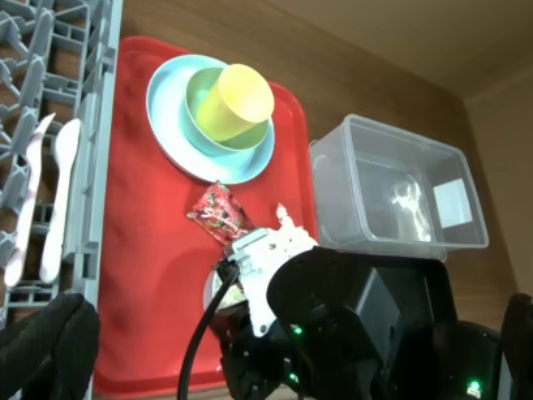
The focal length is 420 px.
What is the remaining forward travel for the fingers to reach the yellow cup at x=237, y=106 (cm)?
39.1 centimetres
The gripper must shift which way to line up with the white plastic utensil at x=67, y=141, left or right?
Left
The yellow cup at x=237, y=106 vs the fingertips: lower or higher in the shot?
Higher
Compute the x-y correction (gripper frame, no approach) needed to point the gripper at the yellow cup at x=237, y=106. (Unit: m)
Left 0.071 metres and down 0.078 metres
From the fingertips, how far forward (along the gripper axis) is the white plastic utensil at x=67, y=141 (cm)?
29.6 centimetres
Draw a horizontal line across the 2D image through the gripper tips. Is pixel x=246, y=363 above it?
No
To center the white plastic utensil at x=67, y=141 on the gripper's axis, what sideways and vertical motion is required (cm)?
Left 22.0 centimetres and down 8.1 centimetres
